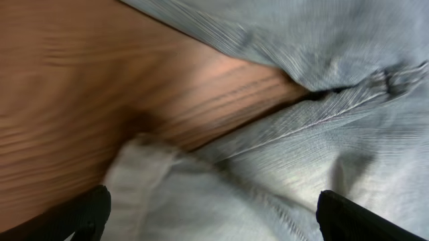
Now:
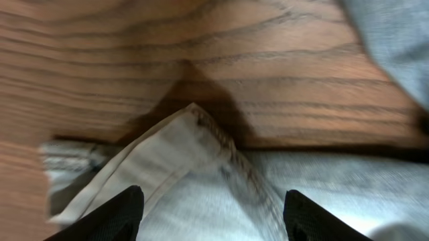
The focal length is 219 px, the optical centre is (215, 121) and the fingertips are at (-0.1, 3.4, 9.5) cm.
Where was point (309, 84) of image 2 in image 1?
[203, 87]
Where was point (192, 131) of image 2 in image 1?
[140, 151]
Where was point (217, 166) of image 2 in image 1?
[169, 166]
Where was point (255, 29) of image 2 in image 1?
[151, 72]
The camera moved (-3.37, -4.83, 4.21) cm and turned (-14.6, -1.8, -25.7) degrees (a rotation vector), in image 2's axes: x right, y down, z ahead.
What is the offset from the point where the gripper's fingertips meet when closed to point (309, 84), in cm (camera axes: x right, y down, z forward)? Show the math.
In image 1: (203, 87)
Lens distortion: small
With the camera's turn undone = (203, 87) rotated by (14.6, 1.8, 25.7) degrees = (239, 28)
Parallax in x = 239 - 309 = -70 px
Pixels from centre = 239 - 215 = 24 px
Depth = (focal length * move right - pixels from centre * move ahead) / parallax = (219 * (-3.37) - 24 * 4.21) / (-70) = (-738.03 - 101.04) / (-70) = -839.07 / (-70) = 12.0 cm
Right of the camera = (x - centre x) * depth / focal length = (309 - 215) * 12.0 / 219 = 5.2 cm
Down from the camera = (y - centre y) * depth / focal length = (84 - 121) * 12.0 / 219 = -2.0 cm
Offset = (right, down, depth) - fingertips = (5.2, -2.0, 12.0) - (-0.1, 3.4, 9.5) = (5.3, -5.4, 2.5) cm
Would closing now pinch that exact spot? no
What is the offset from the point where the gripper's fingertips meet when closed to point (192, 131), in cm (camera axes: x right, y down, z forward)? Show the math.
In image 1: (140, 151)
Lens distortion: small
With the camera's turn undone = (140, 151) rotated by (14.6, 1.8, 25.7) degrees = (153, 62)
Parallax in y = 62 - 131 = -69 px
Pixels from centre = 62 - 121 = -59 px
Depth = (focal length * move down - pixels from centre * move ahead) / parallax = (219 * (-4.83) - (-59) * 4.21) / (-69) = (-1057.77 - (-248.39)) / (-69) = -809.38 / (-69) = 11.7 cm
Right of the camera = (x - centre x) * depth / focal length = (192 - 215) * 11.7 / 219 = -1.2 cm
Down from the camera = (y - centre y) * depth / focal length = (131 - 121) * 11.7 / 219 = 0.5 cm
Offset = (right, down, depth) - fingertips = (-1.2, 0.5, 11.7) - (-0.1, 3.4, 9.5) = (-1.1, -2.9, 2.2) cm
Would closing now pinch that exact spot? no
